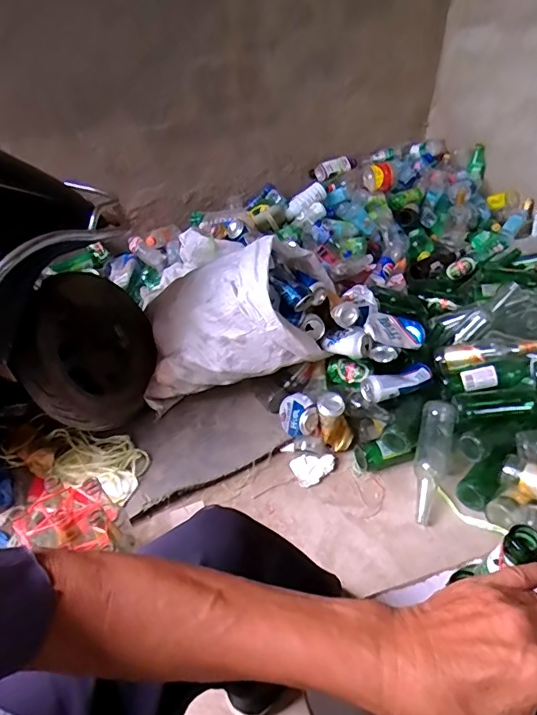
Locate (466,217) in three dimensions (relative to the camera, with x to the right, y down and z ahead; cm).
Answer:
(75.1, -53.0, 177.4)

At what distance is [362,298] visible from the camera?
1168 mm

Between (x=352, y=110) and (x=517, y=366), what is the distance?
1.25m

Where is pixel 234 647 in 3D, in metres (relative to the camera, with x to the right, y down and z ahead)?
(-0.020, 0.177, 0.285)

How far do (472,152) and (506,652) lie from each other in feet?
6.41

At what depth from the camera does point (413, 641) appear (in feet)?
0.91

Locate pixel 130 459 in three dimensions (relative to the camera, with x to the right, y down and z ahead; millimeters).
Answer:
(-314, 232, 1064)

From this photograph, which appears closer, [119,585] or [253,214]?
[119,585]

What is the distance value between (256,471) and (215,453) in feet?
0.33

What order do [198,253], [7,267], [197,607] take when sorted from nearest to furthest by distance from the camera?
1. [197,607]
2. [7,267]
3. [198,253]

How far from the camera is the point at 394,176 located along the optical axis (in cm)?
178.3

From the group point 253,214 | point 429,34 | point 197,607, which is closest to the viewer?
point 197,607

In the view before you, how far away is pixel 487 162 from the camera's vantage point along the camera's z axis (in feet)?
6.02

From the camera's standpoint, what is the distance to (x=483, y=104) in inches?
68.02

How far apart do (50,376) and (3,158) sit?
0.41 m

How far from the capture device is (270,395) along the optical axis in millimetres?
1200

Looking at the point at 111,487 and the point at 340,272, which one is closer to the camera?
the point at 111,487

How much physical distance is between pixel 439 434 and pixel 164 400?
661 mm

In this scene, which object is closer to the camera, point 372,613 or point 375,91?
point 372,613

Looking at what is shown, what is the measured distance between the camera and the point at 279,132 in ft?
5.60

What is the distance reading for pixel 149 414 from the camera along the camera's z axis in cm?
117.5

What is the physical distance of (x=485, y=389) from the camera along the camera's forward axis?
3.380 ft

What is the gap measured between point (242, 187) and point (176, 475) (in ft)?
3.87
